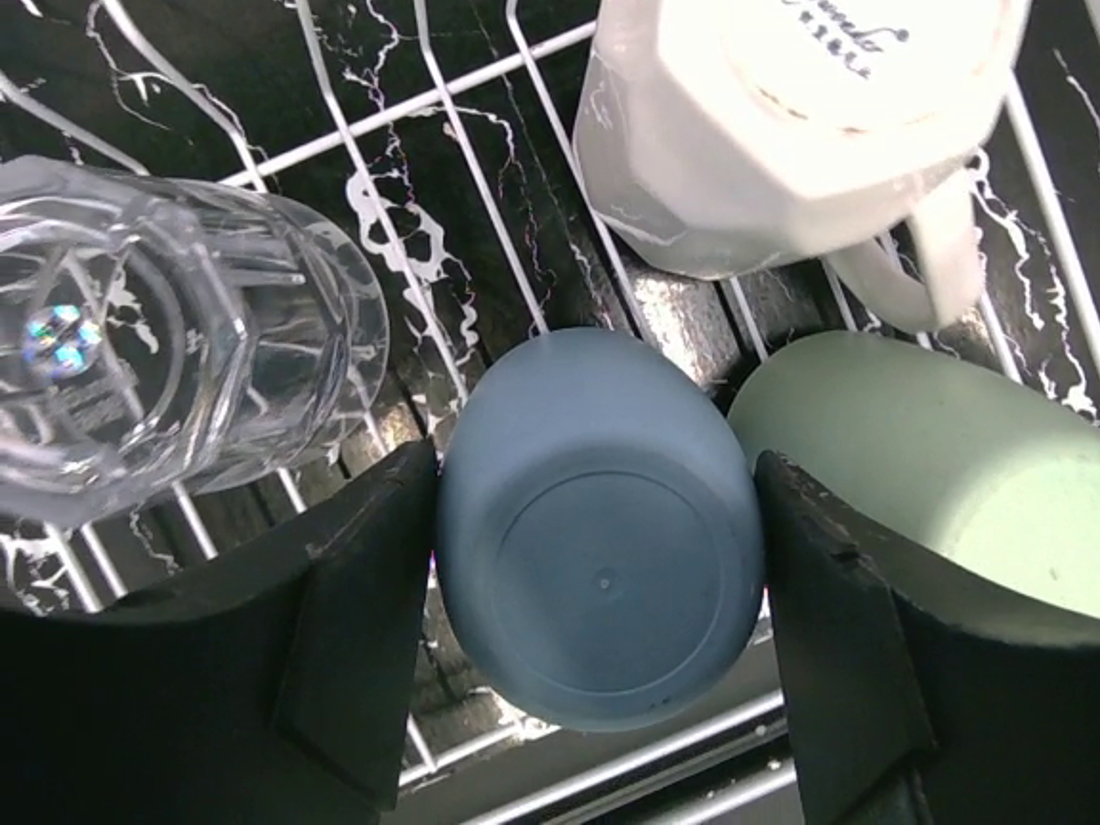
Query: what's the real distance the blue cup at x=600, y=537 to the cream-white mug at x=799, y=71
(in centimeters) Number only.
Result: 8
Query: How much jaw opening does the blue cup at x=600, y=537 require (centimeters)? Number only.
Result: 5
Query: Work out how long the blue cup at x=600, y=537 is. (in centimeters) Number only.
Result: 8
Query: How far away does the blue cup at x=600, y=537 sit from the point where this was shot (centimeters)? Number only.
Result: 12
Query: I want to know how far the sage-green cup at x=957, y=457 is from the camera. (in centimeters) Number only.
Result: 14
